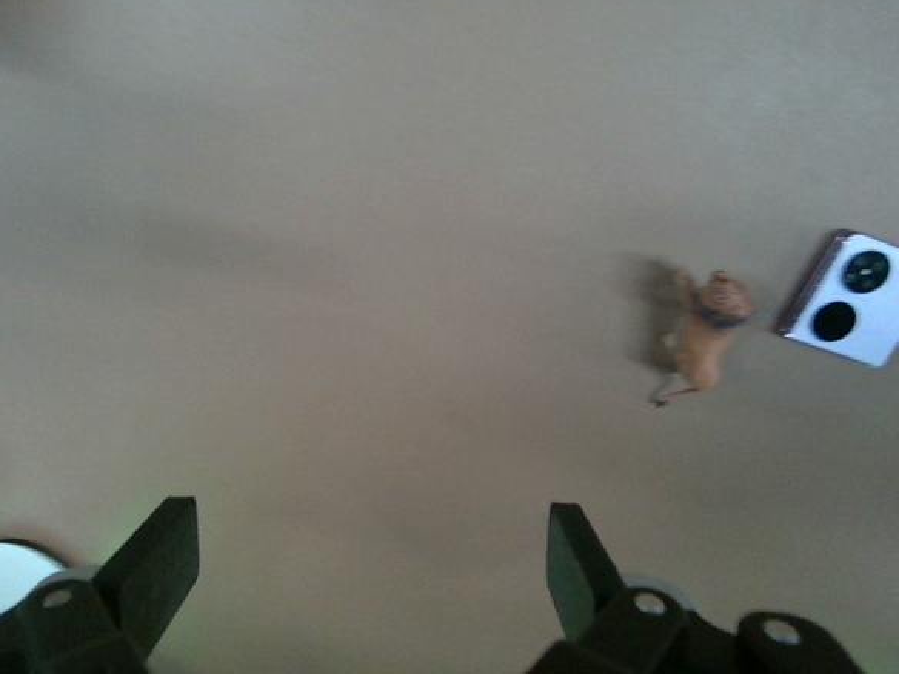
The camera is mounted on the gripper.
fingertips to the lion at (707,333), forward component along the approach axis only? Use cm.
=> 23.7 cm
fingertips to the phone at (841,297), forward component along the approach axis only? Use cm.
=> 25.5 cm
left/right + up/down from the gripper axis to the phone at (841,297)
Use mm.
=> 311 mm to the right and 50 mm up
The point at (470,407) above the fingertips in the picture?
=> Yes
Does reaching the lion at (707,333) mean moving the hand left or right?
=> Right
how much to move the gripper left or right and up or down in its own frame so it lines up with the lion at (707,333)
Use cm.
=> 20.8 cm to the right and 2.7 cm up
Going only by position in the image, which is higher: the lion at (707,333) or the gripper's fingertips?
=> The lion at (707,333)
